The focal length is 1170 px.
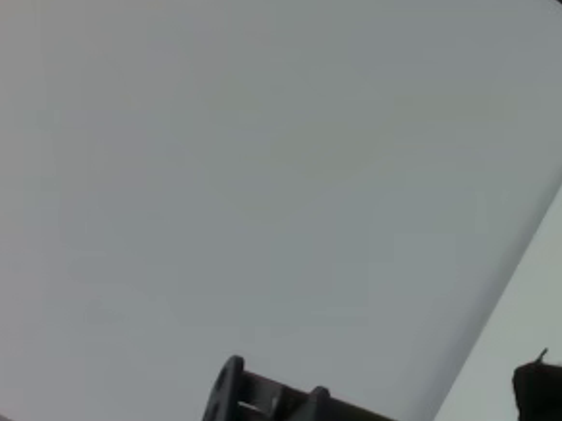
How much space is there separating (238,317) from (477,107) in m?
0.210

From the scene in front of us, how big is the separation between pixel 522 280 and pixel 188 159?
0.752ft

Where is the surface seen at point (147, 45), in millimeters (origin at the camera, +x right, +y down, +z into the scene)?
(-79, -99, 716)

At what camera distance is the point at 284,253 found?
2.450 feet

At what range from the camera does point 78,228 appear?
28.15 inches

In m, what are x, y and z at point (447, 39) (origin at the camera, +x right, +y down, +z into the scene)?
(0.109, -0.113, 0.762)

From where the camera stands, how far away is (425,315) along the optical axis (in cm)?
77.2

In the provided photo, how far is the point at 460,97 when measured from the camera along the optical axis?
0.767 metres

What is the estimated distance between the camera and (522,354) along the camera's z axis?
0.704 metres

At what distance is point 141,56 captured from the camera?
2.349 ft

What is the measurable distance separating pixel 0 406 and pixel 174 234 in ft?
0.463

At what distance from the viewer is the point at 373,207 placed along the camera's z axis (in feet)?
2.487

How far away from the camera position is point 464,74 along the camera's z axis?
0.766 metres

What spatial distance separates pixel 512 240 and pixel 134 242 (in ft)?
0.822

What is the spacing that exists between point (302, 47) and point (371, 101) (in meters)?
0.057

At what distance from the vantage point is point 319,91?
0.744 m

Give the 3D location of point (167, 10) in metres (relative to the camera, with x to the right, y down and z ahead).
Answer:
(-0.068, -0.121, 0.717)

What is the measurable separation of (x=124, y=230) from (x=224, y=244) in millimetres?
62
